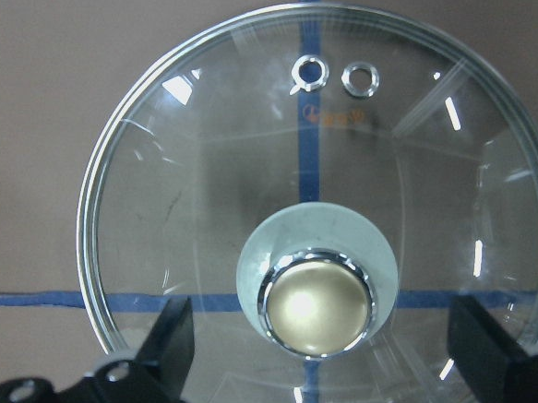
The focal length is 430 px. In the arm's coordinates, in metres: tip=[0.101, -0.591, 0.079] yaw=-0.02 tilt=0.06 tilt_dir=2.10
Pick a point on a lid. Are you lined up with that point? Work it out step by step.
Lid: at (348, 115)
Spot straight below the gripper: (320, 308)
Error right in the picture ≈ 0.015 m
Error up in the picture ≈ 0.072 m
Picture right, in the arm's axes = (cos(yaw), sin(yaw)) = (cos(-0.02), sin(-0.02)) = (1.000, -0.020)
Picture up, in the arm's axes = (-sin(yaw), cos(yaw)) = (0.020, 1.000)
Move = error right × picture right + error up × picture up = 0.015 × (1.000, -0.020) + 0.072 × (0.020, 1.000) = (0.016, 0.072) m
Target = tip + move = (0.101, -0.591) + (0.016, 0.072) = (0.117, -0.519) m
Distance to move = √(0.016² + 0.072²) = 0.074 m
Lined up (within 0.02 m)? 0.074 ≥ 0.02, so no
